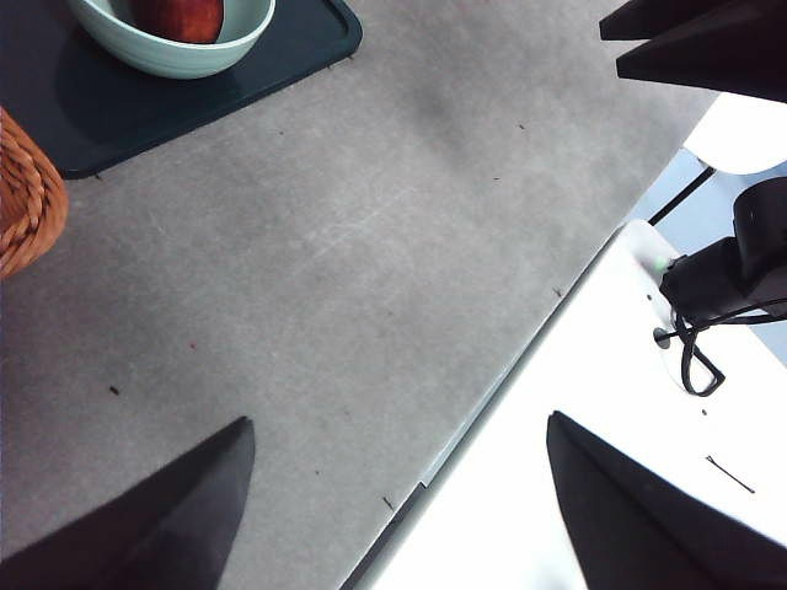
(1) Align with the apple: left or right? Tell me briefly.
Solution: Left.
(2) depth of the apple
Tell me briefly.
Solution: Around 32.8 centimeters.
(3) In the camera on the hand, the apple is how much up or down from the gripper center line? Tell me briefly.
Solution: 10.7 centimeters up in the wrist view.
